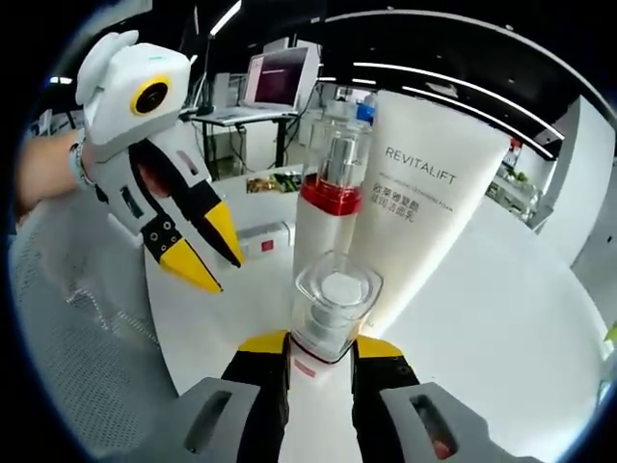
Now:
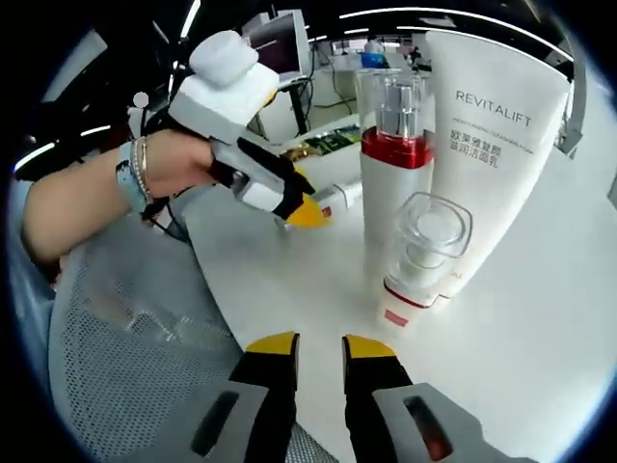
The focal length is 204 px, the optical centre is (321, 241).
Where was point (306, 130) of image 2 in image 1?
[281, 165]
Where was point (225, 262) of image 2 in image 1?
hidden
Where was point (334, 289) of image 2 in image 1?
[258, 318]
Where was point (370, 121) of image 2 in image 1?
[313, 167]
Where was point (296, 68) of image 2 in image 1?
[290, 103]
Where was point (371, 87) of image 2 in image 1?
[320, 135]
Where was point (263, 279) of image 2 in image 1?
[198, 293]
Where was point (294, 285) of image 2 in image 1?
[223, 306]
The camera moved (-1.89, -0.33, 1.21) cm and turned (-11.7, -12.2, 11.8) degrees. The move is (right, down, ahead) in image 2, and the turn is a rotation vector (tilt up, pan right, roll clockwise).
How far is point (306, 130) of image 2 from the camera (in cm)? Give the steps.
Match in image 1: (281, 165)
Lens distortion: too large to triangulate
Depth ~ 78.3 cm
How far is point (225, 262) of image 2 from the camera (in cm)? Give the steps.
Match in image 1: hidden, so can't triangulate
Depth ~ 23.1 cm
